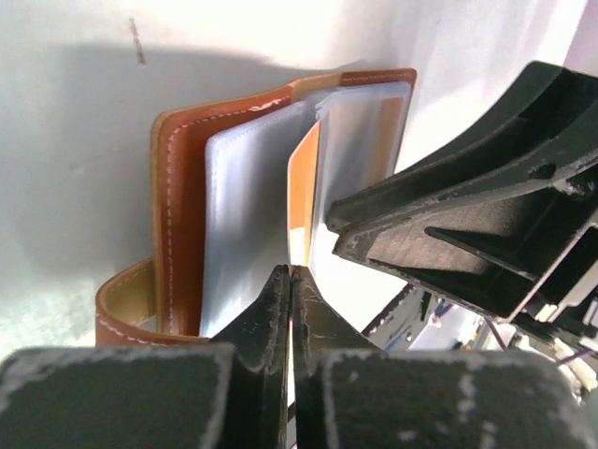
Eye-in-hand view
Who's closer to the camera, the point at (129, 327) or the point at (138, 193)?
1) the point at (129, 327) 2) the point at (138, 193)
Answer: 1
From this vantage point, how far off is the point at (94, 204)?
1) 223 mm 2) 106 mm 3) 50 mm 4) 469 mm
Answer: 2
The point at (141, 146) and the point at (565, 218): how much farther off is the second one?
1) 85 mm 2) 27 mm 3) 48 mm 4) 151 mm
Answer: 3
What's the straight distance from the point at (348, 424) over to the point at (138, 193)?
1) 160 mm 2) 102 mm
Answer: 2
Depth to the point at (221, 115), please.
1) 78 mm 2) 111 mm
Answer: 2
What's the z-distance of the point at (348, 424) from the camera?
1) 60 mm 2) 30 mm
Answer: 2
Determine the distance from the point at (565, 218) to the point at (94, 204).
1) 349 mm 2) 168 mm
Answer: 2
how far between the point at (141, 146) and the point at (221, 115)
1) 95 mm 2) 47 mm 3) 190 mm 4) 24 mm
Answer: 4
